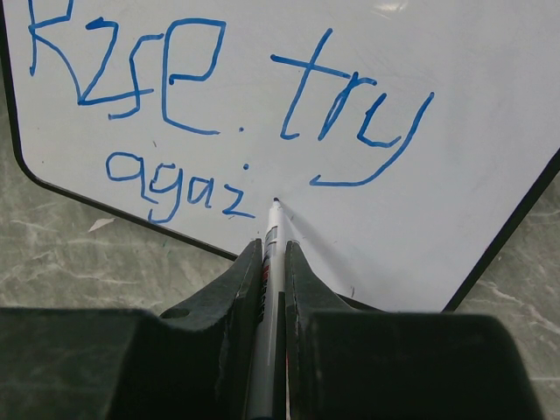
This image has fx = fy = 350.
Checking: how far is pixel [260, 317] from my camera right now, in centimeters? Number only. 10.7
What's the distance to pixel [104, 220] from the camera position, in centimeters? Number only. 28.1
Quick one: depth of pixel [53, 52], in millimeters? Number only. 187
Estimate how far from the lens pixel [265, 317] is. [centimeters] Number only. 10.5
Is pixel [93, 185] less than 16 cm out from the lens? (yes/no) No.
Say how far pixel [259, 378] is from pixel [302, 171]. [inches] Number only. 4.8
